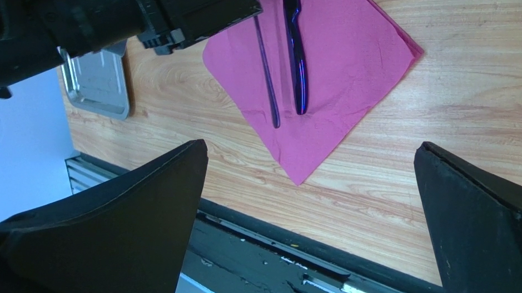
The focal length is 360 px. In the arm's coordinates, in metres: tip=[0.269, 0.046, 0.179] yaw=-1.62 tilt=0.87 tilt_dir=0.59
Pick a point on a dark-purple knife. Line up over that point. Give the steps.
Dark-purple knife: pixel (291, 8)
Spot straight below the gripper: (434, 90)
Offset right in the image ≈ -0.139 m
Offset up in the image ≈ 0.067 m
Image right, in the arm's axes = (cos(yaw), sin(yaw)) = (cos(-1.62), sin(-1.62)) = (-0.049, -0.999)
Image up, in the arm's axes = (-sin(yaw), cos(yaw)) = (0.999, -0.049)
Move = offset right × image right + offset up × image up = -0.139 × (-0.049, -0.999) + 0.067 × (0.999, -0.049) = (0.074, 0.136) m
New position = tip + move = (0.269, 0.046) + (0.074, 0.136) = (0.343, 0.182) m
Distance to move = √(0.074² + 0.136²) = 0.155 m
Lined up before the move (within 0.02 m)? 0.155 ≥ 0.02, so no
